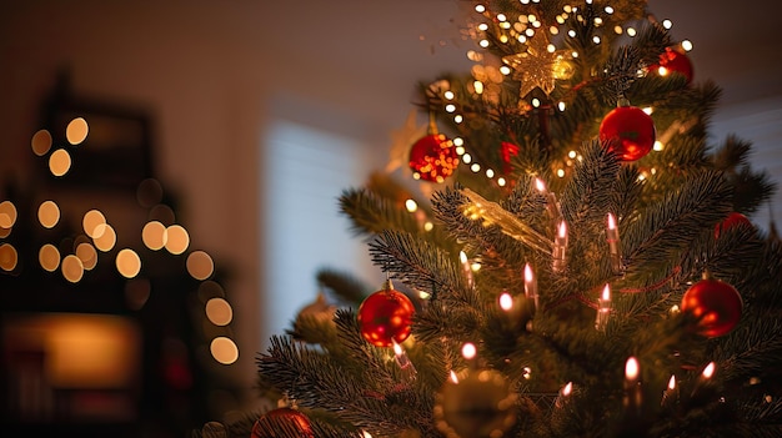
- Need depth of the gold star tree topper near (540, 65) from the camera. Tell me briefly.
- 1.53 m, roughly.
- quick q: the warm white fairy light near (613, 243) under 0.7 m from the cam?
- no
- What's the z-distance of the red bauble ornament near (386, 317) from the camera? Tell me briefly.
- 1.46 m from the camera.
- Where along the depth axis is the point at (661, 86), counting from the camera? Tell me briefly.
- 1.57 m.
- please estimate depth for the pine branch near (676, 221)
Tell me briefly.
- 1.41 m from the camera.
